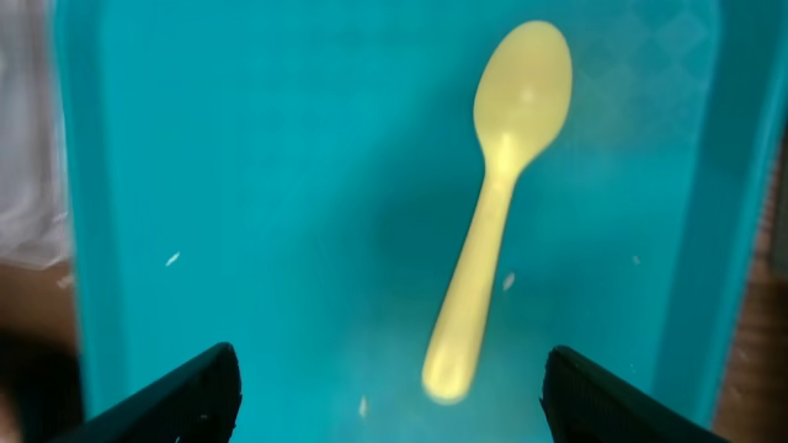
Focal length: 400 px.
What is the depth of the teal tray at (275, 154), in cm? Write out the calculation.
Actual size ≈ 30.7 cm
Opposite edges: (74, 220), (755, 220)
Size in pixels = 755 - 74 = 681 px
Depth = focal length * actual size / size in pixels = 400 * 30.7 / 681 = 18.0 cm
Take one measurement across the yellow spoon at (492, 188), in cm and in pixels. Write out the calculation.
Actual size ≈ 16.0 cm
Opposite edges: (426, 388), (548, 23)
Size in pixels = sqrt((548 - 426)^2 + (388 - 23)^2) = 385 px
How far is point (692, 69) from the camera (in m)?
0.140
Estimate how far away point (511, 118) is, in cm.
15.0
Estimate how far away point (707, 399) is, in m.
0.147
